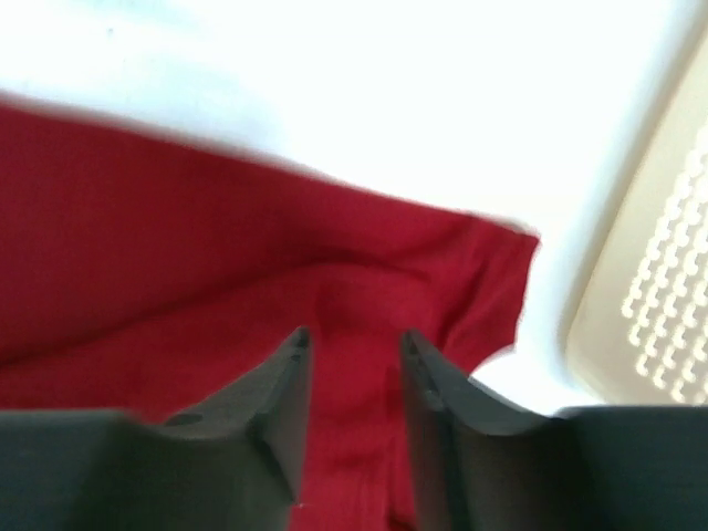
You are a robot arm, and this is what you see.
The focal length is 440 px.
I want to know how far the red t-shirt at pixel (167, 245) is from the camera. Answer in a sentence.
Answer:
Its depth is about 19.8 centimeters.
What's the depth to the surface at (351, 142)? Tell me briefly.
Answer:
20.0 centimeters from the camera.
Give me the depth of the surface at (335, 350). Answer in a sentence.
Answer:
That's 23.4 centimeters.
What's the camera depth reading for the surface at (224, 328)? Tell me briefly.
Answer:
Depth: 21.7 centimeters.
